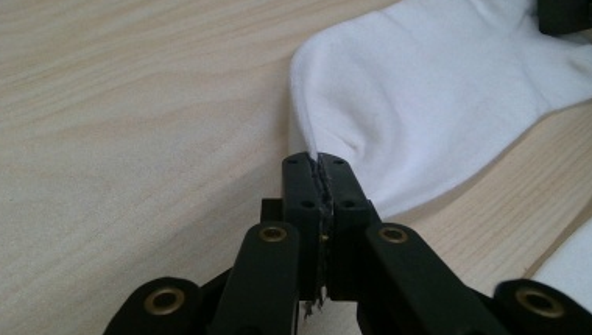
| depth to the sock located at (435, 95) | 0.139 m |
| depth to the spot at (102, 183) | 0.105 m |
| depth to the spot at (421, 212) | 0.119 m |
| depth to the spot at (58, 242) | 0.096 m |
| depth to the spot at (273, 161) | 0.121 m |
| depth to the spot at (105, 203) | 0.103 m |
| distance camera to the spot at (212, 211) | 0.109 m |
